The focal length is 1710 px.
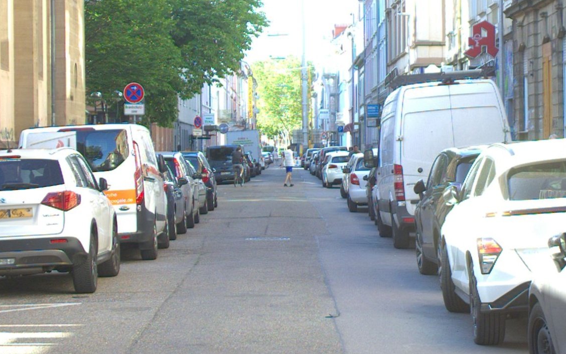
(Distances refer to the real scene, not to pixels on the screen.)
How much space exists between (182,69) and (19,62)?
17.0m

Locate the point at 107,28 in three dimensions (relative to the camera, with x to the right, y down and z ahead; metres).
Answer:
(-5.92, -4.99, 57.67)

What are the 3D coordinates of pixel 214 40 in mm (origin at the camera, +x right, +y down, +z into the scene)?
(-2649, -5251, 66208)

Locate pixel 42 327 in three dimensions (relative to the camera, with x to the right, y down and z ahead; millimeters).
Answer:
(-2076, 1292, 14768)

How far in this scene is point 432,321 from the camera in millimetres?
15471

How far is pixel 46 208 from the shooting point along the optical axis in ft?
59.2

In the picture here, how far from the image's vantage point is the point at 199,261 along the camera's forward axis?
2322 cm

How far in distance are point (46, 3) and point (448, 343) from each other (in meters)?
31.0

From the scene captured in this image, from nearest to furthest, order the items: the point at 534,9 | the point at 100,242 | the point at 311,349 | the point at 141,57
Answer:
the point at 311,349
the point at 100,242
the point at 534,9
the point at 141,57

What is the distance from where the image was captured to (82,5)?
49980mm

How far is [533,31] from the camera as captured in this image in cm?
3989

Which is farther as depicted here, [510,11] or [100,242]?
[510,11]

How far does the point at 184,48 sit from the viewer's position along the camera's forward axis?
64.7 meters

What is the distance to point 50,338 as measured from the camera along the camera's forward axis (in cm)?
1390

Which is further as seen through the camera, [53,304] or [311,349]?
[53,304]

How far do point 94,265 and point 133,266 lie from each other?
12.7ft

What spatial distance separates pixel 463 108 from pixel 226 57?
4009 centimetres

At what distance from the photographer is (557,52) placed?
123ft

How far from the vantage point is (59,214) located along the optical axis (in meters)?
18.1

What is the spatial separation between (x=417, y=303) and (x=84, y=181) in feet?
12.7

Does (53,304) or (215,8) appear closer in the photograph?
(53,304)

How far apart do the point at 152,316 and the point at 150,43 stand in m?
39.8

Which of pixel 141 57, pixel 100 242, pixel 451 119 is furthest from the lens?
pixel 141 57
